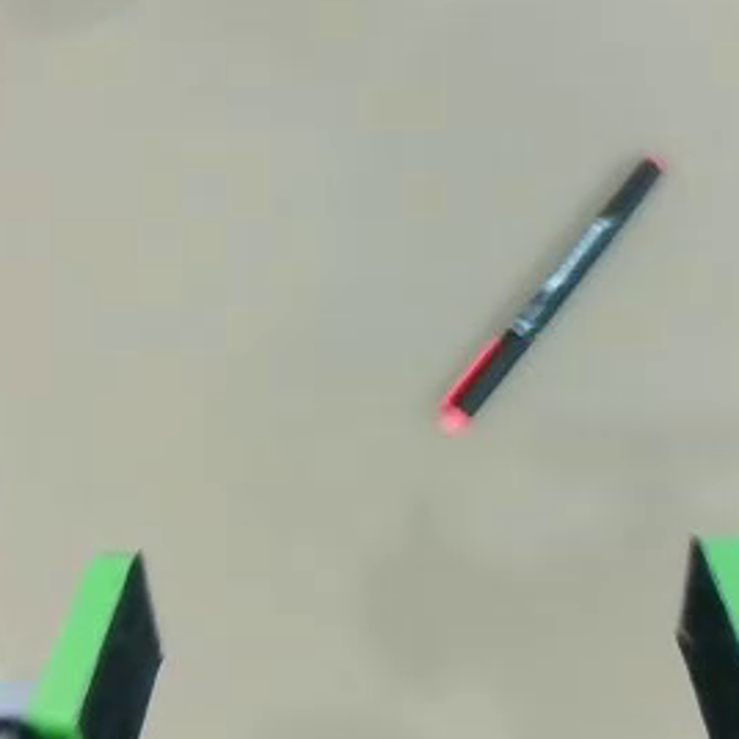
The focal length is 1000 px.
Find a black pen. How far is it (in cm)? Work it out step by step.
Location: (503, 351)
Endpoints: (442, 426), (658, 161)
Apparent size = sqrt((658 - 442)**2 + (426 - 161)**2) = 342 px
Real size ~ 13.6 cm
Distance = focal length * real size / apparent size = 1000 * 13.6 / 342 = 39.8 cm
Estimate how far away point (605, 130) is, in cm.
40.1
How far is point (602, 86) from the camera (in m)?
0.401
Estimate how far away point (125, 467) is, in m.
0.399
